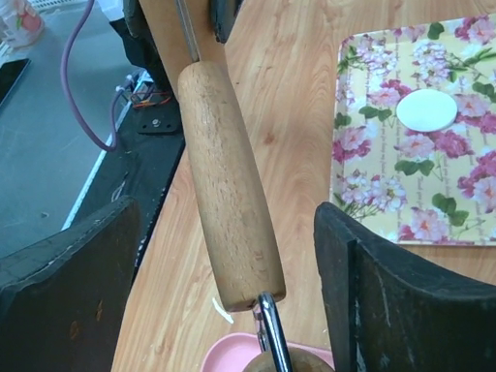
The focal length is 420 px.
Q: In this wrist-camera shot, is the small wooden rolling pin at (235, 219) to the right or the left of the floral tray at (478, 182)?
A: left
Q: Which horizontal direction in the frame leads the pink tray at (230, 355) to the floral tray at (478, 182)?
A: right
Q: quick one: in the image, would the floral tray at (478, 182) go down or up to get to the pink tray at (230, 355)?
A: down
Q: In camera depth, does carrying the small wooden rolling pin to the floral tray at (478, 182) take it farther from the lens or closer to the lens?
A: farther
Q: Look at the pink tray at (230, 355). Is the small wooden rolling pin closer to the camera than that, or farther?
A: closer
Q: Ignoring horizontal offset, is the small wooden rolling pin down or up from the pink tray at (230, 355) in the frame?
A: up
